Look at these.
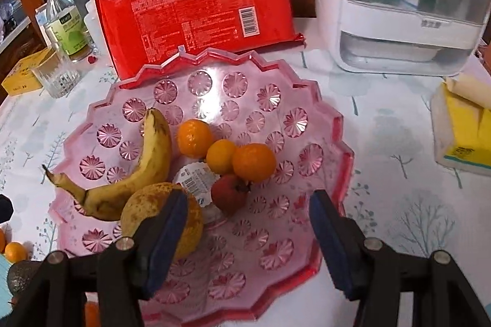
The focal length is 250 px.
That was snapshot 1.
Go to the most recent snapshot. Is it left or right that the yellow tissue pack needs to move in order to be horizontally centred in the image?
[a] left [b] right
a
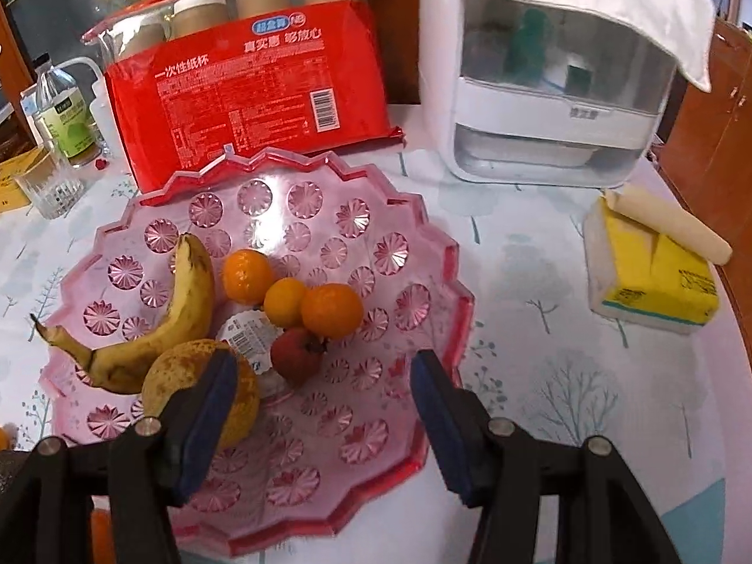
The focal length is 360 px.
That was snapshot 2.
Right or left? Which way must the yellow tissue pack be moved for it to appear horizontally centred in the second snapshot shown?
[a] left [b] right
a
